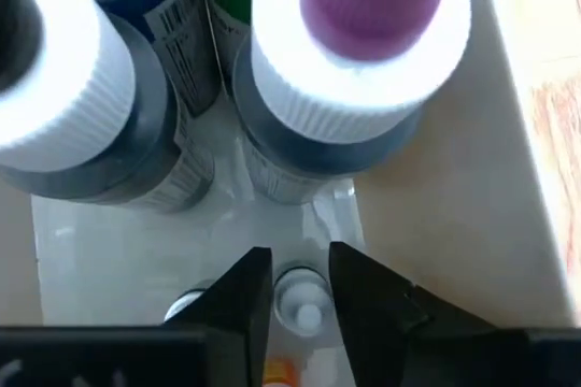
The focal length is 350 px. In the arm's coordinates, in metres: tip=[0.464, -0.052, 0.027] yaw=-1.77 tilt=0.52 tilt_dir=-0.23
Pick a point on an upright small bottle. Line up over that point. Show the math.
Upright small bottle: at (300, 301)
Going straight down, the gripper lands at: (294, 254)
Gap right in the picture ≈ -0.001 m
Gap up in the picture ≈ -0.014 m
Picture right, in the arm's axes = (cos(yaw), sin(yaw)) = (cos(-1.77), sin(-1.77)) = (-0.198, -0.980)
Picture up, in the arm's axes = (-sin(yaw), cos(yaw)) = (0.980, -0.198)
Move = gap right × picture right + gap up × picture up = -0.001 × (-0.198, -0.980) + (-0.014) × (0.980, -0.198) = (-0.014, 0.004) m
Target = tip + move = (0.464, -0.052) + (-0.014, 0.004) = (0.450, -0.048) m
Distance to move = √((-0.014)² + 0.004²) = 0.015 m
Lined up to begin with (within 0.02 m)? 0.015 < 0.02, so yes
